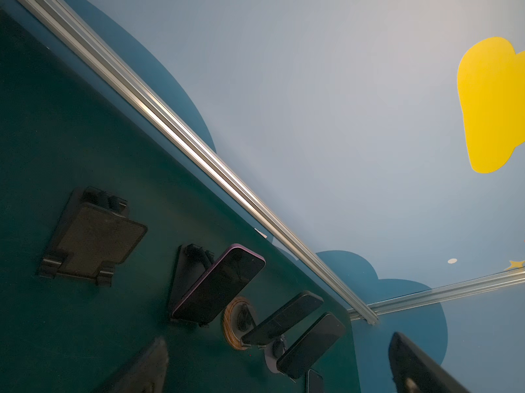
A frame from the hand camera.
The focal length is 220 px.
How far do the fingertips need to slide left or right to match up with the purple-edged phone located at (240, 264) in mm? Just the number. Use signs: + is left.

51

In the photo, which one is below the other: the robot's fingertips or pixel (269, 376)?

pixel (269, 376)

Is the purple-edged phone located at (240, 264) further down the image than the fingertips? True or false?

false

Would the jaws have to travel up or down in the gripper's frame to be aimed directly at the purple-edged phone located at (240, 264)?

down

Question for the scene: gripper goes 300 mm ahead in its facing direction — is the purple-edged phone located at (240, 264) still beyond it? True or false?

false

